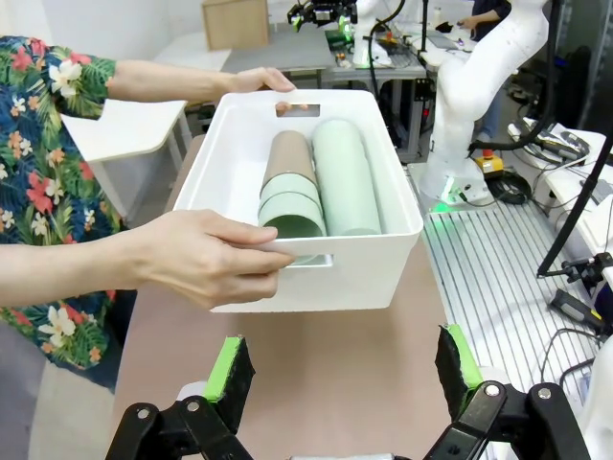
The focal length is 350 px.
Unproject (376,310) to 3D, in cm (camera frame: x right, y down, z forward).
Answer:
(12.0, 12.9, 60.4)

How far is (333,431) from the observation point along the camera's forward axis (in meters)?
0.46

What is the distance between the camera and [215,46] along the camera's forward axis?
1.95 metres

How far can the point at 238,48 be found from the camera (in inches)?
78.18

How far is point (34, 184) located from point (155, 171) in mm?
2243

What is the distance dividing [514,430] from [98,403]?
1.74m

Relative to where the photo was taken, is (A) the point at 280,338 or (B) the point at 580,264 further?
(B) the point at 580,264

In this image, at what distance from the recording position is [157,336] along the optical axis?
1.916 ft

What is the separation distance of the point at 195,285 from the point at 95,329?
46.6 centimetres

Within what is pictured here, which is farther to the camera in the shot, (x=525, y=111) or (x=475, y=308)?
(x=525, y=111)

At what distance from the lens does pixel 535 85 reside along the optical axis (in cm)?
270.6

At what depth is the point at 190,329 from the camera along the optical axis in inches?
23.37

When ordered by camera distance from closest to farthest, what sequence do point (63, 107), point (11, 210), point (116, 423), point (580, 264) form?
point (11, 210), point (116, 423), point (63, 107), point (580, 264)

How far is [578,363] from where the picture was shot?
579 millimetres

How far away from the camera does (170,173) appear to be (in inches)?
97.23

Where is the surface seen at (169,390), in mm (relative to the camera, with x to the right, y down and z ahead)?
(-236, 257, 512)

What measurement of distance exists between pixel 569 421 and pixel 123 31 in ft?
8.99
